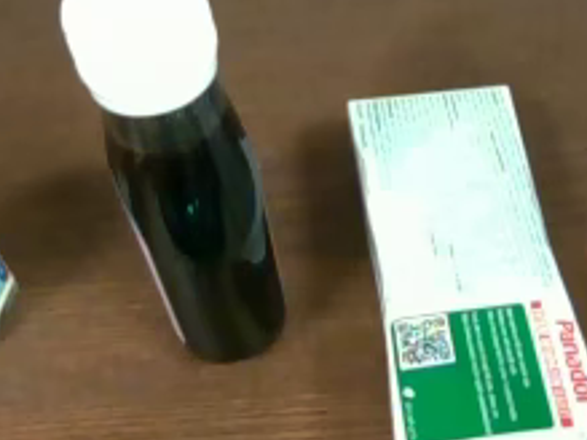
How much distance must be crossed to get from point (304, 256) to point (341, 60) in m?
0.09

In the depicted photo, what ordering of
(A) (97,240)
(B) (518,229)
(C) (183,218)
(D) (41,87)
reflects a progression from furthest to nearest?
(D) (41,87) → (A) (97,240) → (B) (518,229) → (C) (183,218)

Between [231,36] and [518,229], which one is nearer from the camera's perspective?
[518,229]

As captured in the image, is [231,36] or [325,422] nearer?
[325,422]

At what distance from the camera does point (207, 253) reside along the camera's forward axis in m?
0.21

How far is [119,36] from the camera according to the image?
17.6 cm

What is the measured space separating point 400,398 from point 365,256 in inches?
2.79

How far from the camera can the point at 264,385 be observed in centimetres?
24.5

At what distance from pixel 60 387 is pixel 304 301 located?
0.246ft

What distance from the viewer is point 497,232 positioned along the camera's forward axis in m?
0.23

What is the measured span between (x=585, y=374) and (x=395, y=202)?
7.1 cm

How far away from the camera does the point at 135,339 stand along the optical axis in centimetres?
26.0

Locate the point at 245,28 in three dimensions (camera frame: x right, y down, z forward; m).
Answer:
(-0.019, -0.076, 0.348)

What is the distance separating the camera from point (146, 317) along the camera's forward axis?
264 millimetres

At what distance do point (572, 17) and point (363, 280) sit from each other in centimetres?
14.3

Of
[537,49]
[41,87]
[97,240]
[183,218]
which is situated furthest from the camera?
[41,87]

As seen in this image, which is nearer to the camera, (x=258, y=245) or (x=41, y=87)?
(x=258, y=245)

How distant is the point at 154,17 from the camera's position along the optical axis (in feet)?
0.58

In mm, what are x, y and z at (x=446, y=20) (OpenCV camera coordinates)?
(59, -77, 335)

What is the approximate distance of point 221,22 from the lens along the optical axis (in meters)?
0.35

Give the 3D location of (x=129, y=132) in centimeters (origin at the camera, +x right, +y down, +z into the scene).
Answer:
(-3.5, -1.8, 18.8)

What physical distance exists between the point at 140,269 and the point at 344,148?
0.08 metres

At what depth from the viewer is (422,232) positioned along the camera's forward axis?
0.768ft
